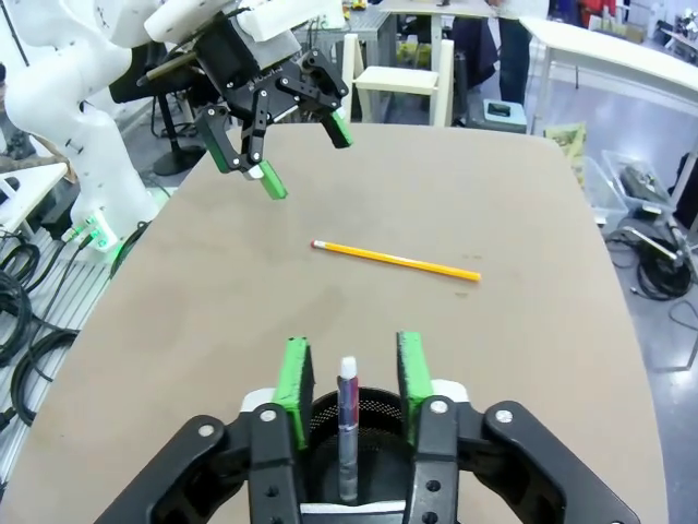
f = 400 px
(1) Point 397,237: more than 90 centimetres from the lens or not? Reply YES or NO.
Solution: NO
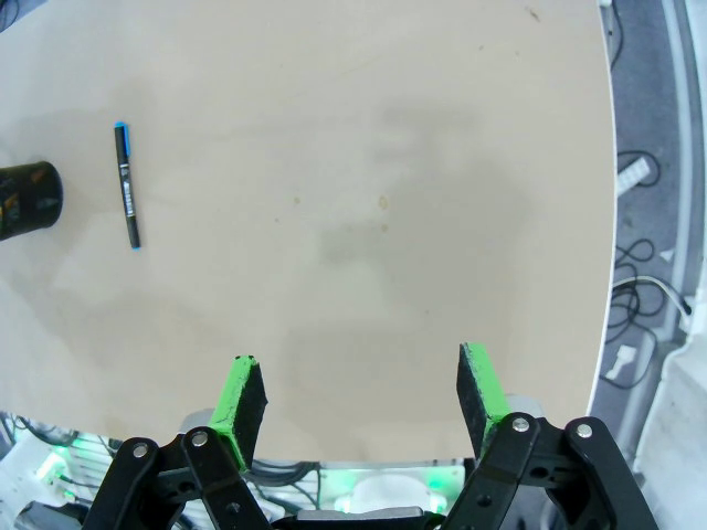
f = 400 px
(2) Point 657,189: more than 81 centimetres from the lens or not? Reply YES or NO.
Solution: YES
